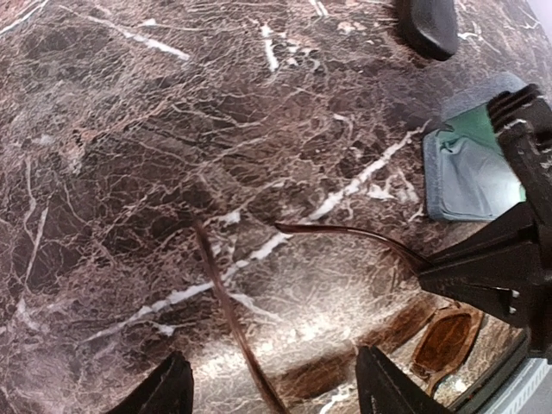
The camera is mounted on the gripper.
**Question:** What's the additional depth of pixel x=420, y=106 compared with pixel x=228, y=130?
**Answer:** How much farther pixel x=420, y=106 is than pixel x=228, y=130 from the camera: 4.1 cm.

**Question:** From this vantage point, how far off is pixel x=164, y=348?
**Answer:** Pixel x=164, y=348 appears at a camera distance of 14.2 cm.

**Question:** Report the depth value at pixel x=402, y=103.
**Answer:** The camera sees pixel x=402, y=103 at a depth of 20.0 cm.

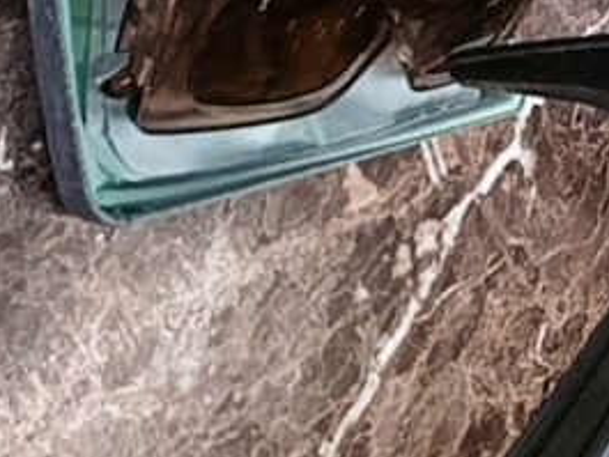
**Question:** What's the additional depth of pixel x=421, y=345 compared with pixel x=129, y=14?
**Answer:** How much farther pixel x=421, y=345 is than pixel x=129, y=14 from the camera: 9.7 cm.

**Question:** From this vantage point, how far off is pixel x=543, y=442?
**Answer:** Pixel x=543, y=442 appears at a camera distance of 30.0 cm.

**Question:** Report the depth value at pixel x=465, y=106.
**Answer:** The camera sees pixel x=465, y=106 at a depth of 23.6 cm.

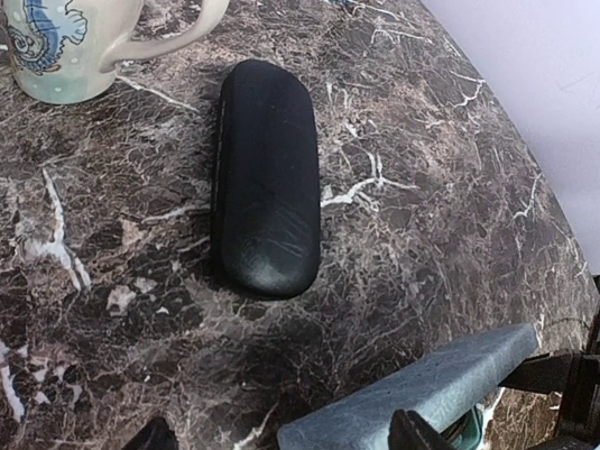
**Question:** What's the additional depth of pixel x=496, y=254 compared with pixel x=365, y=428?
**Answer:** How much farther pixel x=496, y=254 is than pixel x=365, y=428 from the camera: 23.2 cm.

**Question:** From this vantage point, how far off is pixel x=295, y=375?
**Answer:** Pixel x=295, y=375 appears at a camera distance of 20.4 cm.

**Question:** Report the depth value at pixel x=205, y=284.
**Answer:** The camera sees pixel x=205, y=284 at a depth of 19.9 cm.

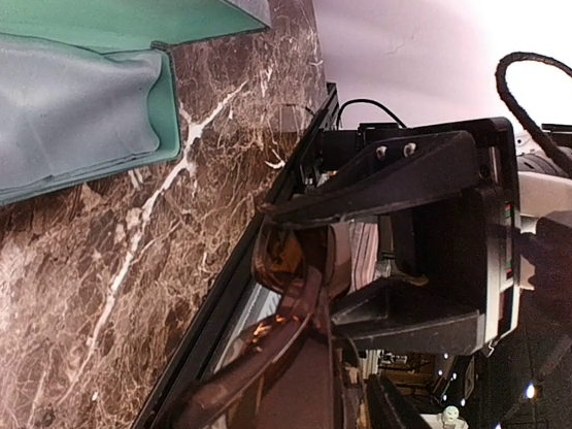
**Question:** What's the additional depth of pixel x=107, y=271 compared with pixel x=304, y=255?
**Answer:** How much farther pixel x=107, y=271 is than pixel x=304, y=255 from the camera: 4.6 cm.

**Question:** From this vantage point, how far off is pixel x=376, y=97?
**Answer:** Pixel x=376, y=97 appears at a camera distance of 66.7 cm.

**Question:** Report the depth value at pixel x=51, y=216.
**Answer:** The camera sees pixel x=51, y=216 at a depth of 13.6 cm.

